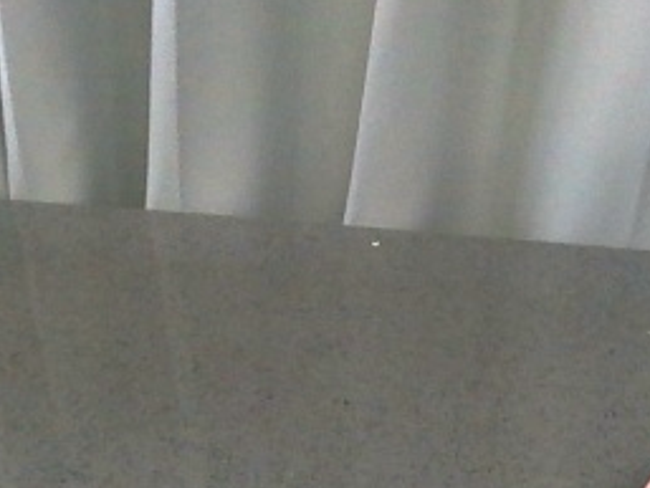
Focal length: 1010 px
1. In terms of distance to the camera, which is greater: the point at <271, 469> or the point at <266, 56>?
A: the point at <271, 469> B: the point at <266, 56>
B: the point at <266, 56>
2. distance camera the point at <206, 355>
A: 29.3 centimetres B: 14.6 centimetres C: 58.6 centimetres D: 7.3 centimetres
C: 58.6 centimetres
3. So how far away from us is the point at <18, 127> in this picture?
A: 195.0 centimetres B: 74.1 centimetres C: 316.4 centimetres D: 120.2 centimetres
B: 74.1 centimetres
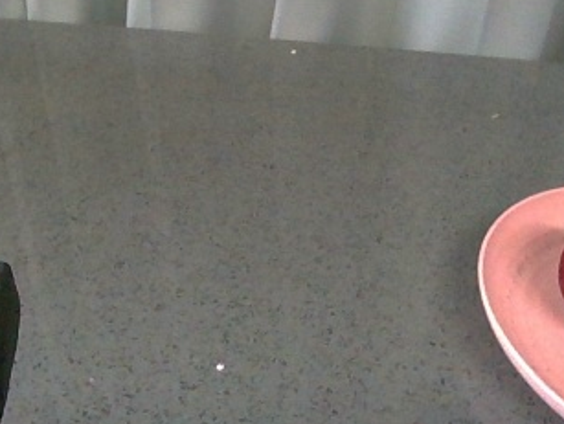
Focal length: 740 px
4. distance camera the point at <476, 311>
A: 43.7 centimetres B: 94.5 centimetres
A: 43.7 centimetres
5. So how far away from us is the point at <353, 344> in this picture?
A: 41.4 centimetres B: 19.9 centimetres
A: 41.4 centimetres
